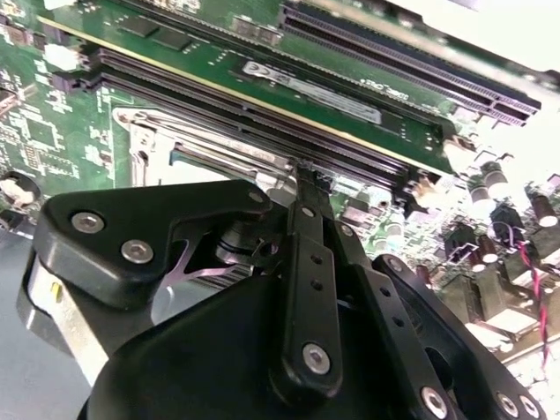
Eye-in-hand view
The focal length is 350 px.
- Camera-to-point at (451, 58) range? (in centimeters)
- I'd say 11.3cm.
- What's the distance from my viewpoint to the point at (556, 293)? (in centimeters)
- Maybe 15.4cm.
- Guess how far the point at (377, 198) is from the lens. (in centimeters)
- Maybe 16.3cm.
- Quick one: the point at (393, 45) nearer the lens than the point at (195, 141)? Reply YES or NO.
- YES
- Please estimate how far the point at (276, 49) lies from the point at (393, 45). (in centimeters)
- About 4.1cm.
